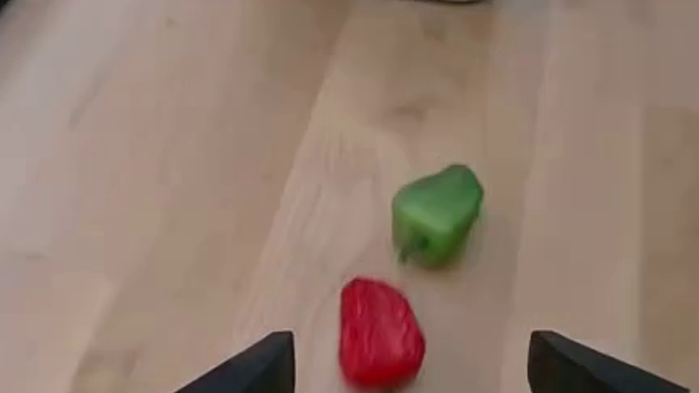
The green pepper located at (436, 206) lies to the gripper's right.
Depth-wise, along the approach, the small red toy pepper located at (382, 335) lies in front of the fingers by 5 cm.
Only counting the approach direction, the green pepper located at (436, 206) is forward of the fingertip plane by 8 cm.
